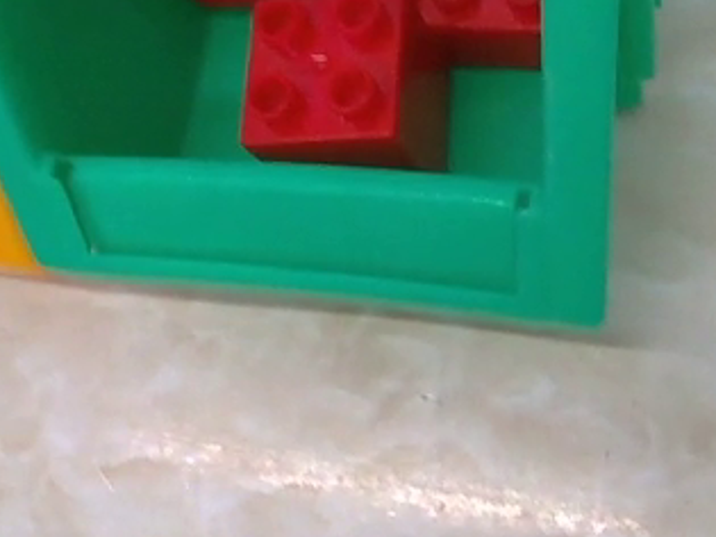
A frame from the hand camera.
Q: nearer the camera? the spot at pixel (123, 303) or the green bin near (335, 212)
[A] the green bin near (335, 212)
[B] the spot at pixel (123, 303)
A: A
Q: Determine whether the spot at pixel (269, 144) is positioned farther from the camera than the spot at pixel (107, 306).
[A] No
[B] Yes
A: A
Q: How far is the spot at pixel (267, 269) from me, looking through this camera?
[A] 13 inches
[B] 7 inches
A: B
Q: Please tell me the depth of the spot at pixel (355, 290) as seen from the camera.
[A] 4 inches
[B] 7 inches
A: B
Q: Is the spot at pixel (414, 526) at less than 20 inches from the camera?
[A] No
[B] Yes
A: B
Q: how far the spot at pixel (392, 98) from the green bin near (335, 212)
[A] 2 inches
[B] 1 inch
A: B
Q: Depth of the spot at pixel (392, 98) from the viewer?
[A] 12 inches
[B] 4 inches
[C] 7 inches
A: C
